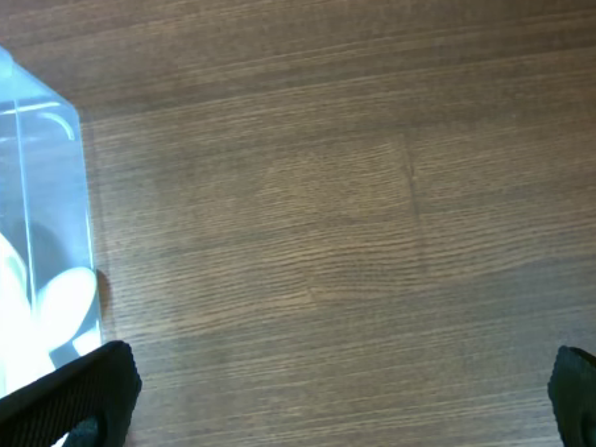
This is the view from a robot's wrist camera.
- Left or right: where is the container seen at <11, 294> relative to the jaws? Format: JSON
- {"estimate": "left"}
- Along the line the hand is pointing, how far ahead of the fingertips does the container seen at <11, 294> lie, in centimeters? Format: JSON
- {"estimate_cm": 12.7}
